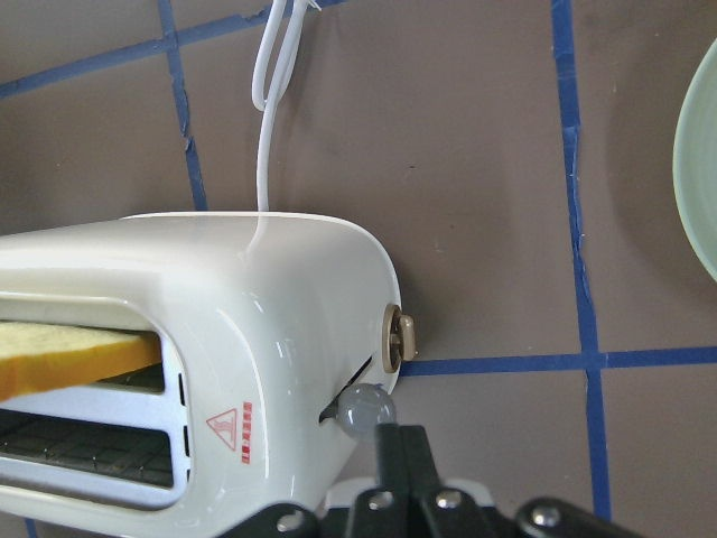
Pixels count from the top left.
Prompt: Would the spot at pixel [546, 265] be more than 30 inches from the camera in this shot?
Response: Nope

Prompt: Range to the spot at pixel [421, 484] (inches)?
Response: 4.8

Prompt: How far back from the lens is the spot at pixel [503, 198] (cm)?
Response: 30.7

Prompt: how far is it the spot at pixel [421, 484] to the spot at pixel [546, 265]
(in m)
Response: 0.214

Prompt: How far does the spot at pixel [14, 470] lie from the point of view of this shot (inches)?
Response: 9.4

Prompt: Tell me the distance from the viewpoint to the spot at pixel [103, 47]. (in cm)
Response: 36.6

